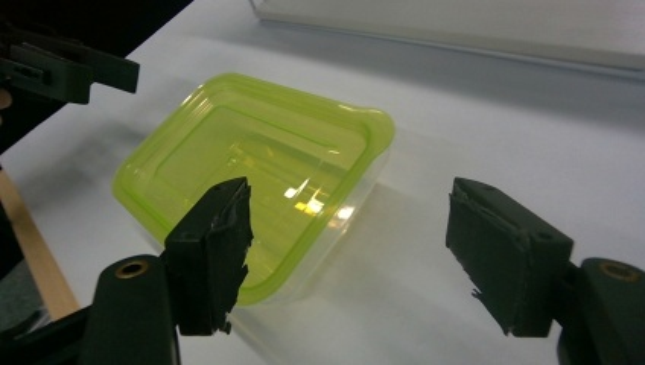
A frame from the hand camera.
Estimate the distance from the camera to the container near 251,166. Around 21.2 cm
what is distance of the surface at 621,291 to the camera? Around 5.8 cm
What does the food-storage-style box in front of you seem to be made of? Translucent plastic
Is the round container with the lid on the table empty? The container with the lid is actually rectangular rather than round, and it looks empty.
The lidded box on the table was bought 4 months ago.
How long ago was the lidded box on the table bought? It was bought 4 months ago.
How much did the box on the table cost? I can't tell from the photo what the box cost.
